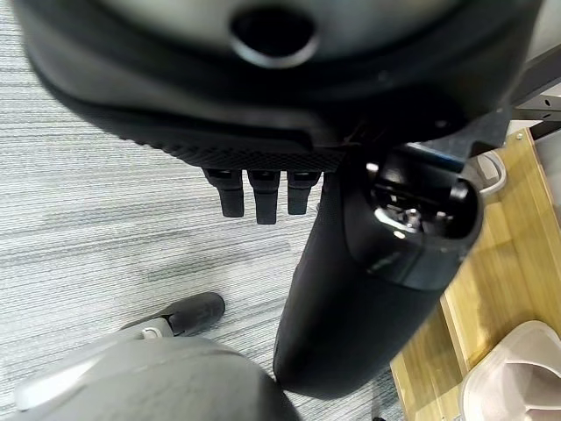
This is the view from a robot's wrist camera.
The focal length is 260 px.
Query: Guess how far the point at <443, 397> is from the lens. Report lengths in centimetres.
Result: ~53.3 centimetres
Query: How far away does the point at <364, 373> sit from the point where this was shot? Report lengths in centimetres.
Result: ~6.9 centimetres
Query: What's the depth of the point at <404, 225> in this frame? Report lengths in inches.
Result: ~2.0 inches
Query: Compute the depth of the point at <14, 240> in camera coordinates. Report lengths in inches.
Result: ~17.8 inches
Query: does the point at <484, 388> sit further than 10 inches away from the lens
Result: yes
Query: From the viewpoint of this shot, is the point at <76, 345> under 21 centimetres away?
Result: no
